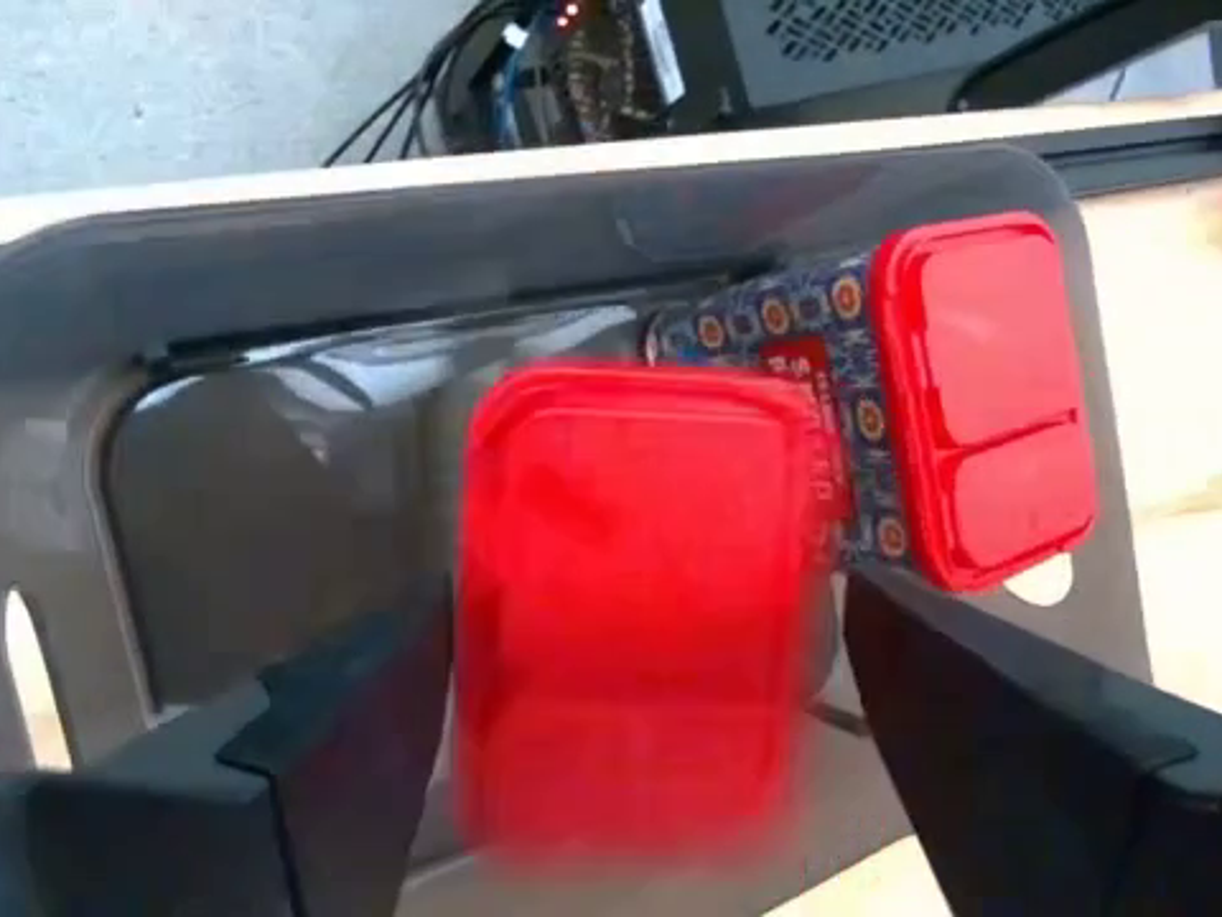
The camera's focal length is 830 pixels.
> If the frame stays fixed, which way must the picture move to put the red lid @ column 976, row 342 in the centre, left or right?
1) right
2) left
2) left
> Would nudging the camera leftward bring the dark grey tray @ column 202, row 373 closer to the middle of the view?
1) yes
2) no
1) yes
